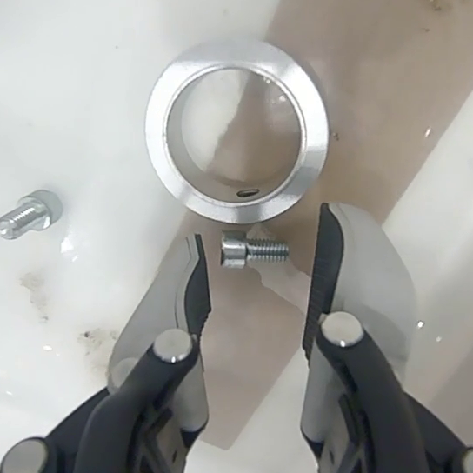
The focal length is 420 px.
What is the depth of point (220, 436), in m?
0.189
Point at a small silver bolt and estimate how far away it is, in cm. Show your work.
Pixel: (252, 252)
Opposite edges: (221, 249), (288, 249)
Apparent size = 288 - 221 = 67 px
True size ~ 2.2 cm
Distance from the camera = focal length * true size / apparent size = 420 * 2.2 / 67 = 13.8 cm
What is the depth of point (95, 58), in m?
0.118
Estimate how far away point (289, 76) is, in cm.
11.2
